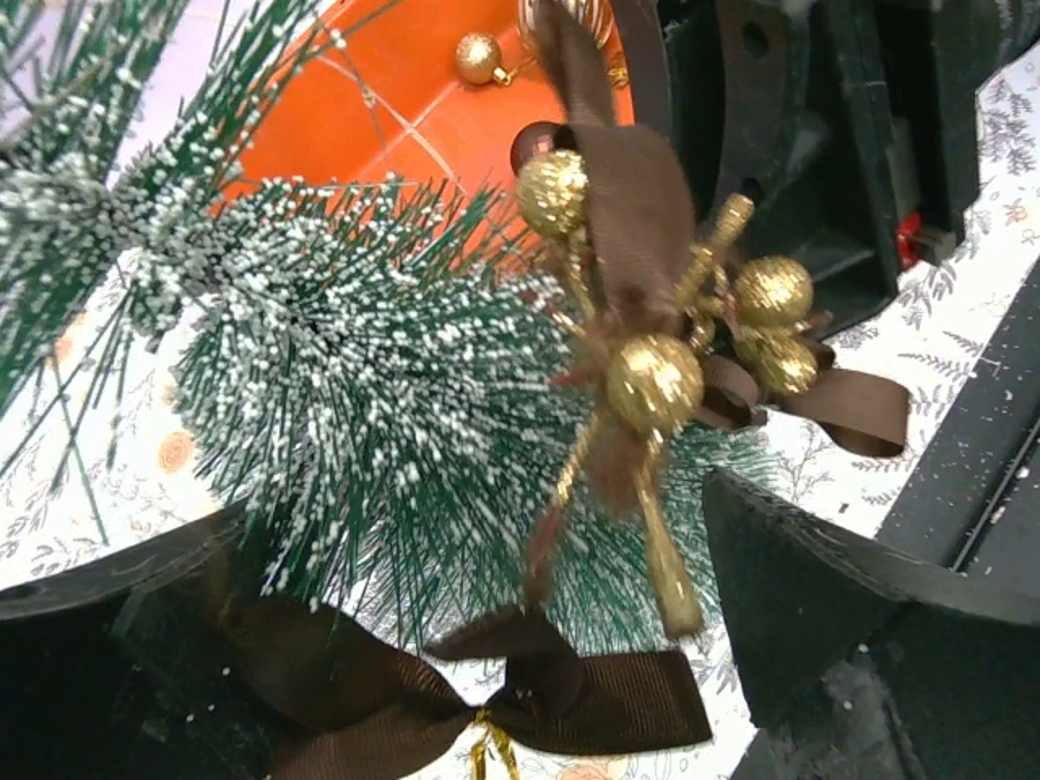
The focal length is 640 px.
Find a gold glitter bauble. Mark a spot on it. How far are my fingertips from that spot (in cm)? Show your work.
Where the fingertips would meet: at (514, 478), depth ~ 14.9 cm
Gold glitter bauble: at (655, 381), depth ~ 9.6 cm
Ahead = object depth - fingertip depth = 9.6 - 14.9 = -5.3 cm
Right of the fingertips ~ 2.2 cm
Down from the fingertips ~ -2.2 cm
Total distance = sqrt(ahead**2 + right**2 + down**2) = sqrt((-5.3)**2 + 2.2**2 + (-2.2)**2) = 6.1 cm
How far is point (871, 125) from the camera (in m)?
0.135
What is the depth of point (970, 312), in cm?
36.6
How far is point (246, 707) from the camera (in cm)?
10.3
